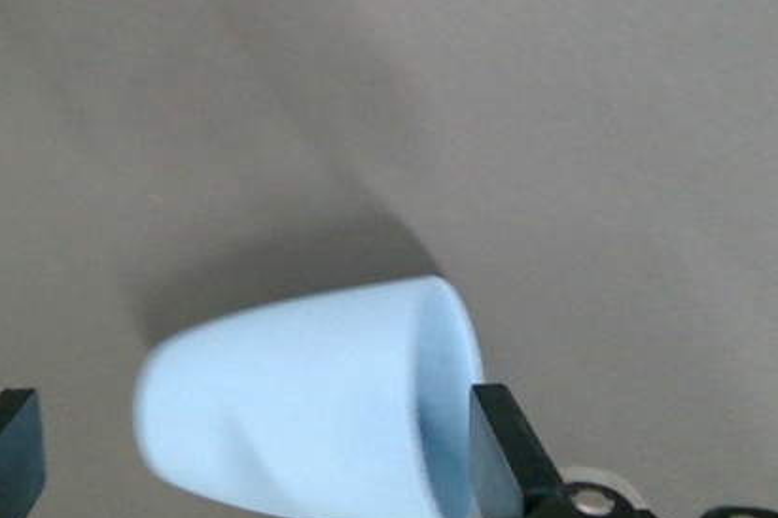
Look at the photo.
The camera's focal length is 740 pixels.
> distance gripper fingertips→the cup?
0.057 meters.
